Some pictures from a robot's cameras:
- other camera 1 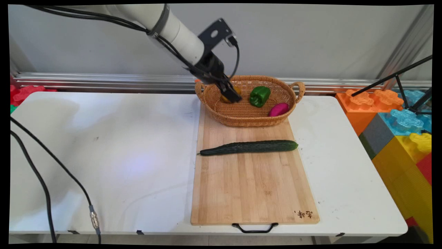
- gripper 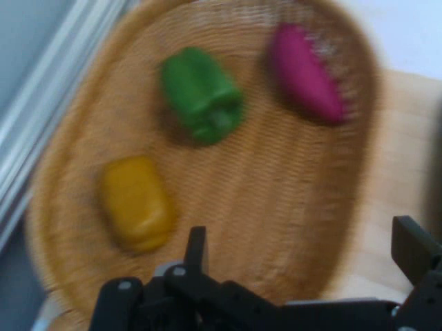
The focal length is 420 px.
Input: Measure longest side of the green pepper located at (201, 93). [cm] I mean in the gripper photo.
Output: The real-world length of the green pepper located at (201, 93) comes to approximately 8.9 cm.
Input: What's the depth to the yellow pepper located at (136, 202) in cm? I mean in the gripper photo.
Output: From the lens, the yellow pepper located at (136, 202) is about 35.5 cm away.
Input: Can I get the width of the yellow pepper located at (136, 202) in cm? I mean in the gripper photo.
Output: Width-wise, the yellow pepper located at (136, 202) comes in at 5.7 cm.
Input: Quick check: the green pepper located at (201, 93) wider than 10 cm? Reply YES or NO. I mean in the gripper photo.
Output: NO
